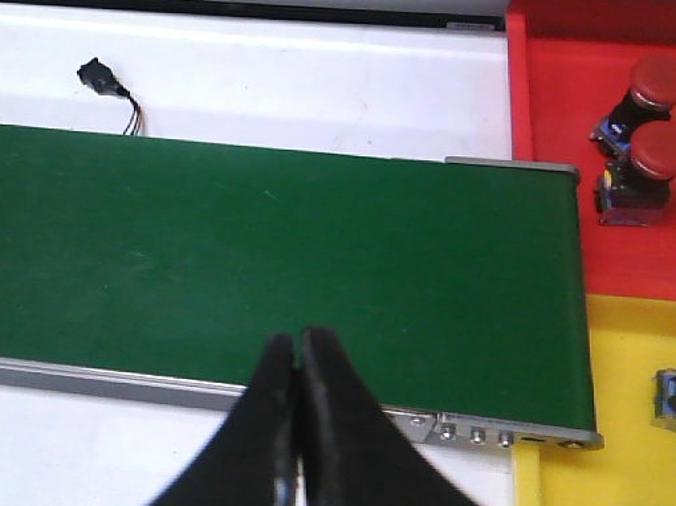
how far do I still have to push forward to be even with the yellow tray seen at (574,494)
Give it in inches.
Approx. 7.0 inches.
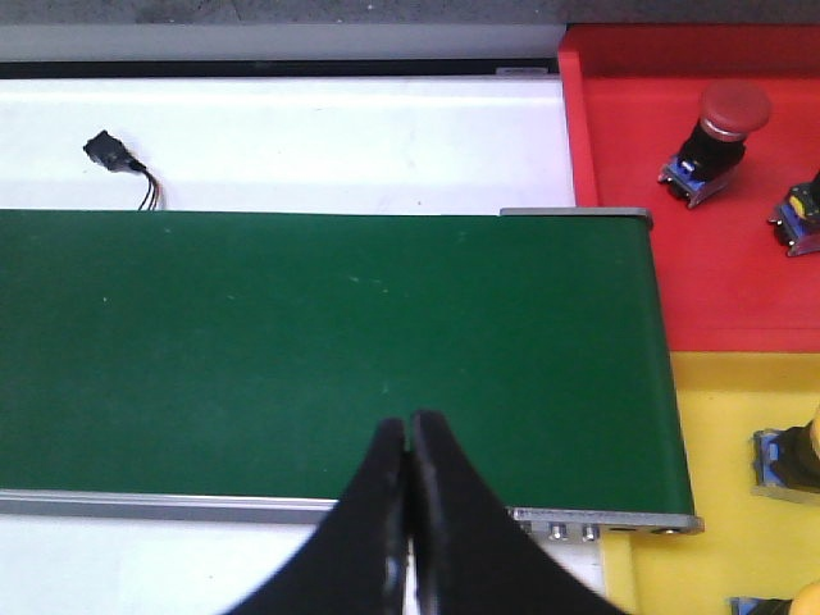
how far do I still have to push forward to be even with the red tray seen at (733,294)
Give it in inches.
Approx. 9.8 inches.
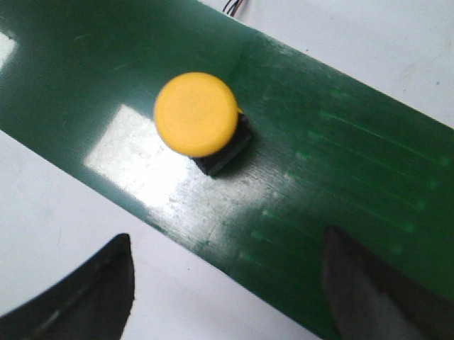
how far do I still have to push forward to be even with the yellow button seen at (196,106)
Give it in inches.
Approx. 2.0 inches.
